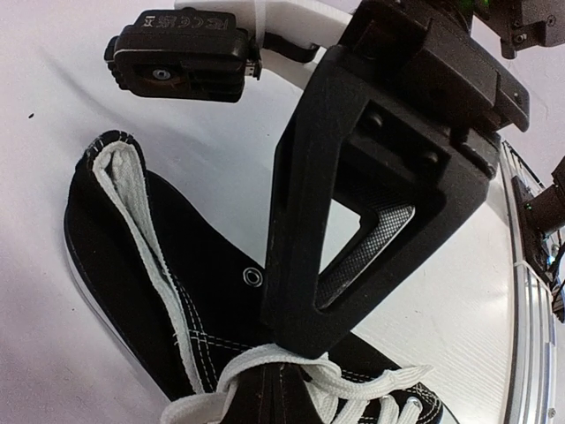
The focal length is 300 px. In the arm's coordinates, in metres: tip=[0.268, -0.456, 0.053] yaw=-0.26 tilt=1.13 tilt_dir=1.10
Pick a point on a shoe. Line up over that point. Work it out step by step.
Shoe: at (175, 291)
Going straight down, the gripper lands at: (276, 358)
Offset right in the image ≈ -0.036 m
Offset up in the image ≈ 0.022 m
Image right, in the arm's axes = (cos(yaw), sin(yaw)) = (cos(-0.26), sin(-0.26)) = (0.966, -0.257)
Image up, in the arm's axes = (-sin(yaw), cos(yaw)) = (0.257, 0.966)
Move = offset right · image right + offset up · image up = -0.036 · (0.966, -0.257) + 0.022 · (0.257, 0.966) = (-0.029, 0.031) m
New position = tip + move = (0.268, -0.456) + (-0.029, 0.031) = (0.239, -0.425) m
Length of the move = √((-0.029)² + 0.031²) = 0.042 m
Lined up before moving (within 0.02 m)? 0.042 ≥ 0.02, so no
